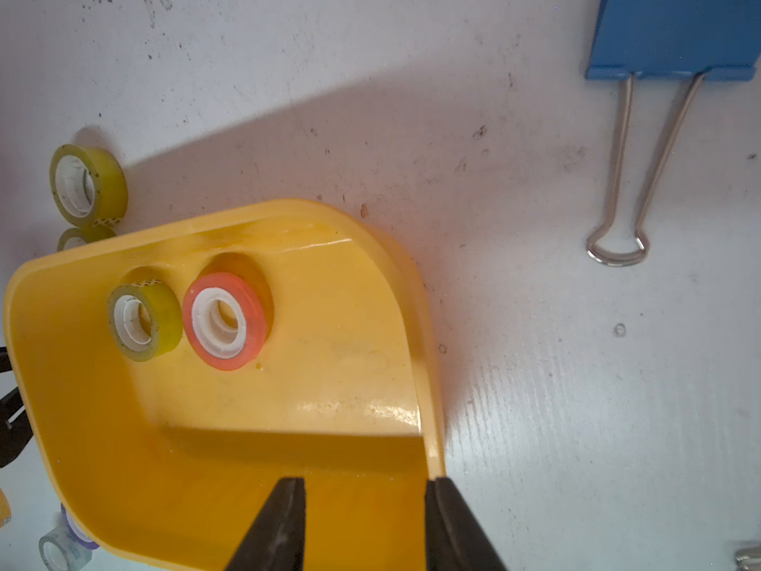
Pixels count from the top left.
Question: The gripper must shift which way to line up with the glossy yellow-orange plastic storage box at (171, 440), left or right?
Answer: My answer: left.

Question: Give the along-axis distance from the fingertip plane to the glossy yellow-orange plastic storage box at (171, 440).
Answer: It's 13.3 cm.

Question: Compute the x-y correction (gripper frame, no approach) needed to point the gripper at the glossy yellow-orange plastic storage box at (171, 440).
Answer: Move the gripper 15.4 cm to the left and 12.5 cm down.

